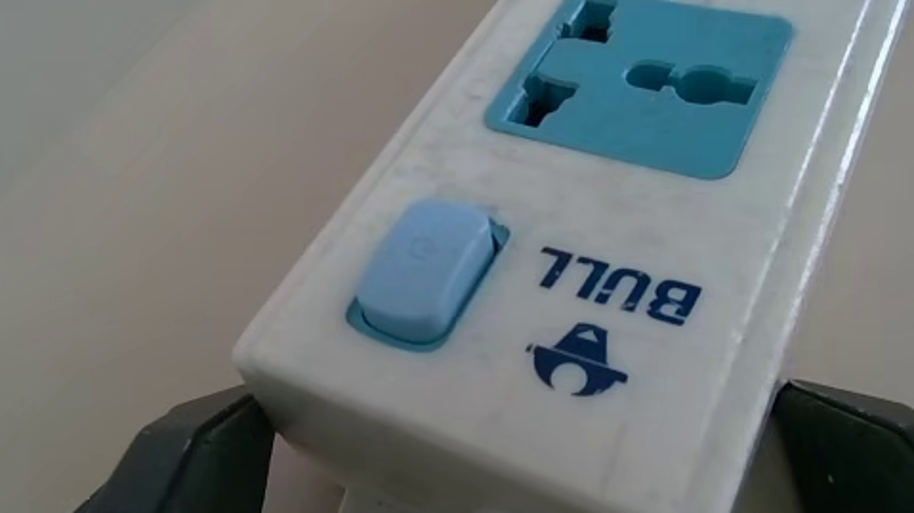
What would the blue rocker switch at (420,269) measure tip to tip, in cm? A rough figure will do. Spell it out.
two centimetres
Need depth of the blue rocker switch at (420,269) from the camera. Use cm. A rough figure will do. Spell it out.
eight centimetres
